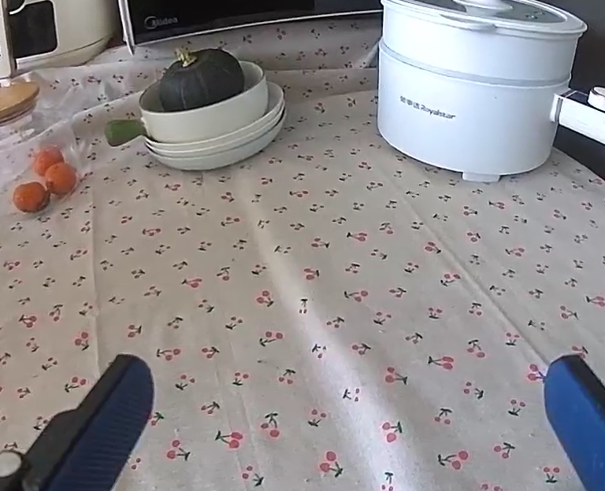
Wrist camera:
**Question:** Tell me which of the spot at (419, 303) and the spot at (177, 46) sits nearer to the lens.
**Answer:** the spot at (419, 303)

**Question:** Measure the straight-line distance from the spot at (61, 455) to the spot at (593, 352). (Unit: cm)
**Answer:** 34.2 cm

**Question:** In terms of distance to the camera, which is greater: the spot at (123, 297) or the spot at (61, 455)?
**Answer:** the spot at (123, 297)

